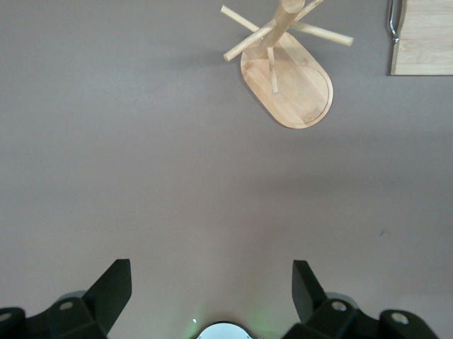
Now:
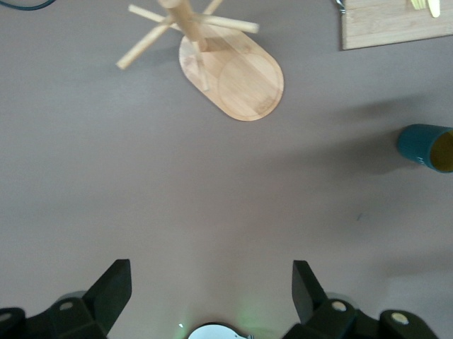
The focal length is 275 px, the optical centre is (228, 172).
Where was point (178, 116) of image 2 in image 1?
[229, 115]
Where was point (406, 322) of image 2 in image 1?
on the gripper
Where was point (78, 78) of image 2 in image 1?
[141, 66]
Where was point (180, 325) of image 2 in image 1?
[194, 320]
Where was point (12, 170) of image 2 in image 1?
[58, 145]
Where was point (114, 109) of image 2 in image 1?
[169, 100]
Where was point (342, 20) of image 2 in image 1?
[394, 48]
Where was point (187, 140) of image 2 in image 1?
[233, 138]
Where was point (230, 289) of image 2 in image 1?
[248, 290]
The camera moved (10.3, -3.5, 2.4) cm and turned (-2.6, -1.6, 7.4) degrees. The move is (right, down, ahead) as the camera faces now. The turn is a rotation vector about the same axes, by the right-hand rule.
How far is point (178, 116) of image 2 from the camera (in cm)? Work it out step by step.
Match in image 1: (229, 115)
Lens distortion: small
Corrected for the turn = (229, 115) rotated by (2.6, 1.6, -7.4) degrees = (228, 102)
Parallax in x = 228 - 178 = 50 px
Pixels from centre = 228 - 228 = 0 px
Depth = (focal length · move right - pixels from centre · move ahead) / parallax = (275 · 10.3 - 0 · 2.4) / 50 = (2832.5 - 0) / 50 = 2832.5 / 50 = 56.6 cm
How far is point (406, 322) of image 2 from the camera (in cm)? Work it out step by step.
Match in image 1: it moves with the camera, so can't triangulate
Depth by eye ≈ 9.3 cm
